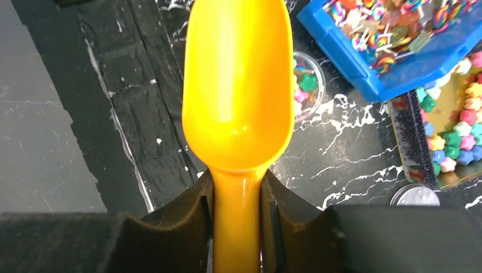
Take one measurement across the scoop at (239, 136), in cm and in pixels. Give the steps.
Actual size ≈ 5.1 cm
Edges: (186, 136), (290, 136)
Size in pixels = 290 − 186 = 104 px
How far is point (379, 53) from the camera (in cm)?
32.4
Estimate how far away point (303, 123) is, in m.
0.353
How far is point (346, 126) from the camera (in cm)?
36.4
